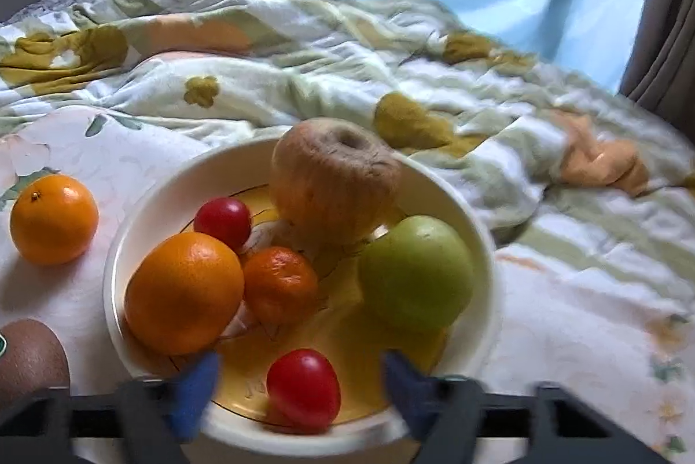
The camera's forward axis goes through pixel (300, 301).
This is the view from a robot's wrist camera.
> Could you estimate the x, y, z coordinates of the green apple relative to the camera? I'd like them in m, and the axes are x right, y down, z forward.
(0.053, 0.007, 0.184)
